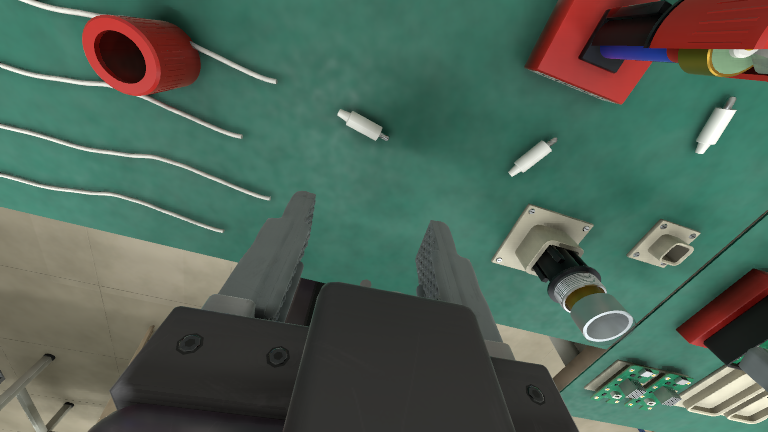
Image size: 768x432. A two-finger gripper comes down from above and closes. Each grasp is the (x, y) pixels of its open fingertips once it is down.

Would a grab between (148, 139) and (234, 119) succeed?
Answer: No

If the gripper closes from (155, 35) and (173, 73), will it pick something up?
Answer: No

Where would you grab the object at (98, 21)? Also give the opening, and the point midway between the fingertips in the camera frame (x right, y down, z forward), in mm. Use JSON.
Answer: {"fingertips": [[142, 5], [183, 98]], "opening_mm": 57, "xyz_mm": [-154, -113, 204]}

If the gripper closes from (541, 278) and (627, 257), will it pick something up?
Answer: No

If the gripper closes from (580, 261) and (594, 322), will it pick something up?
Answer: Yes

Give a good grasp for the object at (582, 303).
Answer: [[549, 311], [616, 277]]

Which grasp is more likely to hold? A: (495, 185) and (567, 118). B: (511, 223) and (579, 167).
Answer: A

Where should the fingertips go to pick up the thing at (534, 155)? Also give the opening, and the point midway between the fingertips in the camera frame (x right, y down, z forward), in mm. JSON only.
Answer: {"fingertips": [[519, 141], [539, 166]], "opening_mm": 33, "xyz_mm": [130, -55, 258]}

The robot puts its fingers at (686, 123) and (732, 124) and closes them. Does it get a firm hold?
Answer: Yes

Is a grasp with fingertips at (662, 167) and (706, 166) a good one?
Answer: No

